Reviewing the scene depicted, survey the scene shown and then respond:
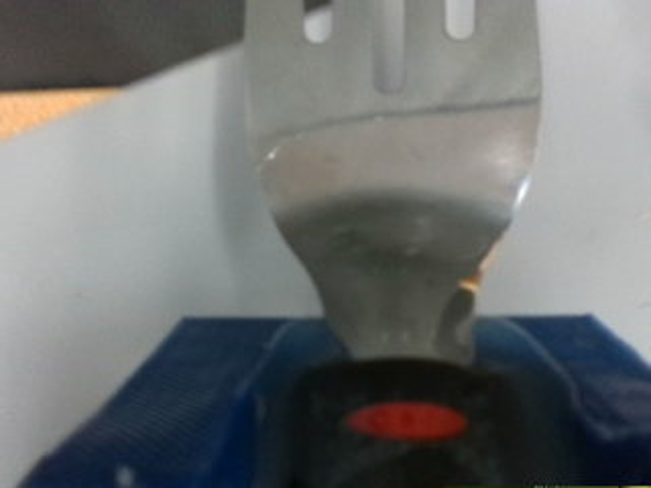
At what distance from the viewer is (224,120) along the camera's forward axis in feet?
0.447

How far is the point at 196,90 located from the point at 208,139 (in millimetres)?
12

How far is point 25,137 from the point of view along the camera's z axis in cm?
13.9

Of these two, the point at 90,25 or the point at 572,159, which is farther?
the point at 90,25

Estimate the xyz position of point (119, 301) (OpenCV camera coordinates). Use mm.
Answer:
(-44, 12, 128)

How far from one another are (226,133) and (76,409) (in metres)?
0.064

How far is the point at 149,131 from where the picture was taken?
13.7 cm

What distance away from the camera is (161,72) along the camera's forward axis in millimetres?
430

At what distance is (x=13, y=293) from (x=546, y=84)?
0.395 ft

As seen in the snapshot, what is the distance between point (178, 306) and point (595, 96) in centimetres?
9.7

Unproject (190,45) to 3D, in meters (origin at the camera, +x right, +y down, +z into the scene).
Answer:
(-0.095, -0.128, 0.406)

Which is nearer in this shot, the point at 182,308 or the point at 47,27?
the point at 182,308

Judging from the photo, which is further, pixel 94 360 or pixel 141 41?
pixel 141 41

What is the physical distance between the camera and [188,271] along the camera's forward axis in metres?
0.128

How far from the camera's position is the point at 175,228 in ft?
0.429

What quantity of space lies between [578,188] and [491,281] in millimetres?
27

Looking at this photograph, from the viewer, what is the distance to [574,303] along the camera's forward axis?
4.78 inches

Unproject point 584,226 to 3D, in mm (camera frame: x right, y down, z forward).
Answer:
(50, -3, 125)

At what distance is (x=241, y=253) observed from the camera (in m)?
0.128

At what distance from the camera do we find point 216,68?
14.0 cm
